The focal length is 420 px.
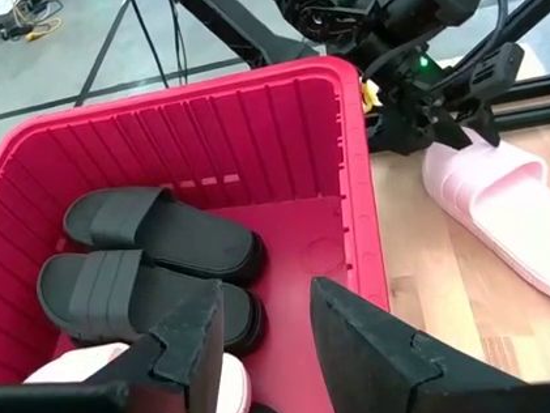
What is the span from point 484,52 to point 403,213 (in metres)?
0.210

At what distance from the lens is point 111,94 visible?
2.492 metres

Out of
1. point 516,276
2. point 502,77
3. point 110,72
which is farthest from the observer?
point 110,72

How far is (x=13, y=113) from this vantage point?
2627 millimetres

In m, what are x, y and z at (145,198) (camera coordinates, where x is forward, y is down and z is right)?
(0.543, -0.011, -0.171)

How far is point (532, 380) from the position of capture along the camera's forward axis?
1.399 feet

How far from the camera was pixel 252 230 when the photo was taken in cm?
54.1

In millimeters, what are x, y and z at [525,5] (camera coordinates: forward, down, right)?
(515, -226, 280)

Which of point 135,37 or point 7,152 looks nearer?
point 7,152

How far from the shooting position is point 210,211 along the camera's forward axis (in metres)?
0.620

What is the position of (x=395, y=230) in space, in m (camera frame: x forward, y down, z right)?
(0.566, 0.032, 0.153)

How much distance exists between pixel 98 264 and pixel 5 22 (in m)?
3.954

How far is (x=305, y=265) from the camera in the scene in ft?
1.747

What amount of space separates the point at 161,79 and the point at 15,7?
79.71 inches

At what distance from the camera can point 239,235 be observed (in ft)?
1.751

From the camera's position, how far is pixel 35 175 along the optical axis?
0.544 meters

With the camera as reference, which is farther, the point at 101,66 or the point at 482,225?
the point at 101,66

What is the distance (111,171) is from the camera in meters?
0.571

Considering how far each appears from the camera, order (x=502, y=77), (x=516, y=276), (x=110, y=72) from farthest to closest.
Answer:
(x=110, y=72) > (x=516, y=276) > (x=502, y=77)

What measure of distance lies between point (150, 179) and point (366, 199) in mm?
337

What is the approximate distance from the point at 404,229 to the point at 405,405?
0.520 metres

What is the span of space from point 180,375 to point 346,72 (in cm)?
44.5

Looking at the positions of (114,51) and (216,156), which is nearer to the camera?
(216,156)
